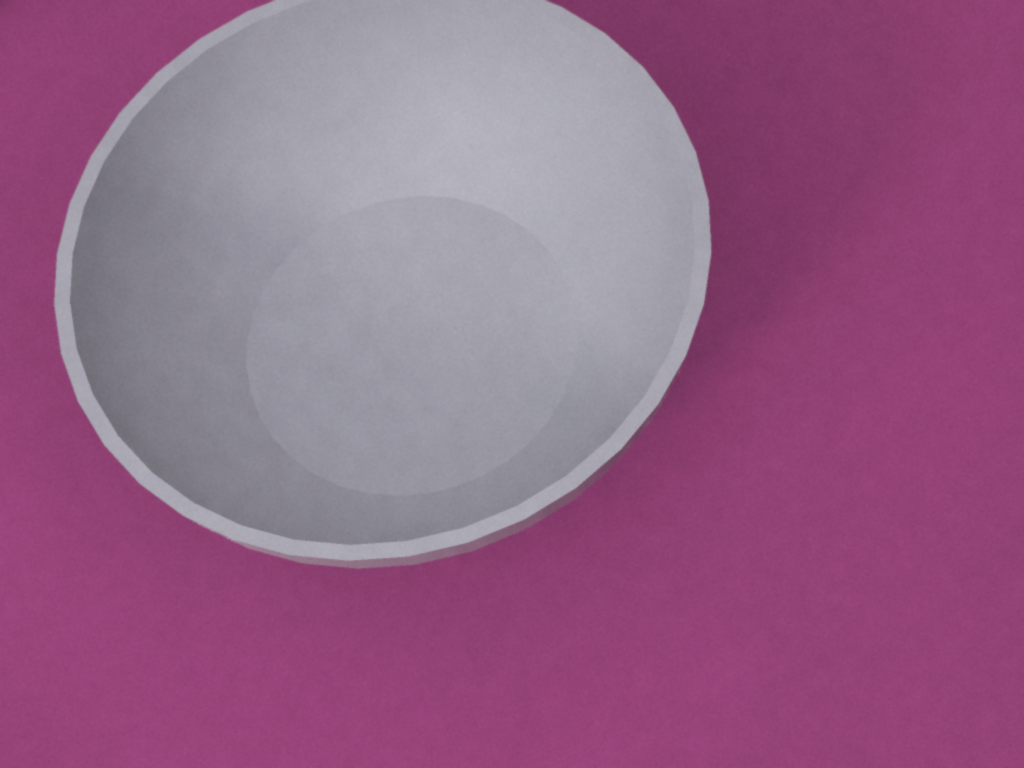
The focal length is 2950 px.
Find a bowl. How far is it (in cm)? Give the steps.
Location: (383, 274)
Opposite edges: (55, 284), (706, 284)
Span in pixels = 706 - 55 = 651 px
Physical span ≈ 12.3 cm
Depth = focal length · physical span / span in pixels = 2950 · 12.3 / 651 = 55.7 cm
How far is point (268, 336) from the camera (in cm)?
58.7
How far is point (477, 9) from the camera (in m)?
0.575
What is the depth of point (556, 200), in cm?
58.6
